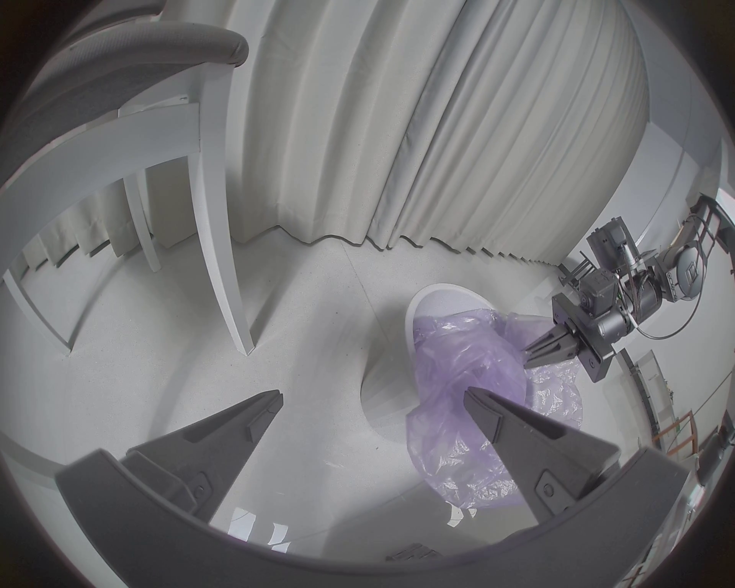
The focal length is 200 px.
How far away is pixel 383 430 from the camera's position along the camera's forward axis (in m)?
0.33

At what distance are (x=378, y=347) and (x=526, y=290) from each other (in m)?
1.19

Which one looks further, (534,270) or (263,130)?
(534,270)

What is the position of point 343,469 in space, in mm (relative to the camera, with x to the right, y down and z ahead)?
(-42, 299, 271)

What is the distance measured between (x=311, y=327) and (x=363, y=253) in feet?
1.18

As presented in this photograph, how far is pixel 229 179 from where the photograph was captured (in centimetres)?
40.2

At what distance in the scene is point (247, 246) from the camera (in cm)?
54.2

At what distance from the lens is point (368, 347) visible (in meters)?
0.46

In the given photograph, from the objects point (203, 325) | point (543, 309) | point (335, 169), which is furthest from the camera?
point (543, 309)

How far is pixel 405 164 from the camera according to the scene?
0.51m

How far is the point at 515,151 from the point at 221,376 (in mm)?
1191

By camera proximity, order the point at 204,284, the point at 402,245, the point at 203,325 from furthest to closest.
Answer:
the point at 402,245
the point at 204,284
the point at 203,325

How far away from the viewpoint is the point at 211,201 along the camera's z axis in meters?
0.15

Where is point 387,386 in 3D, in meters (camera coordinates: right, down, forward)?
(0.027, 0.121, 0.249)

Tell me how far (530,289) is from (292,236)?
1.46 meters

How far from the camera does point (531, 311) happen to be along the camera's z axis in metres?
0.91

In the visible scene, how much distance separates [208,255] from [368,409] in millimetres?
340

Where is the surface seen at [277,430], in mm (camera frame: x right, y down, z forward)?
(-156, 232, 282)

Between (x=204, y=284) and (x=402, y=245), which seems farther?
(x=402, y=245)

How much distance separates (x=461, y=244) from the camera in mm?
926

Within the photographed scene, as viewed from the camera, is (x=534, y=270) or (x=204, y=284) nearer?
(x=204, y=284)

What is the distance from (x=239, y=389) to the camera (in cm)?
30.3

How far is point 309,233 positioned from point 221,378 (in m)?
0.46
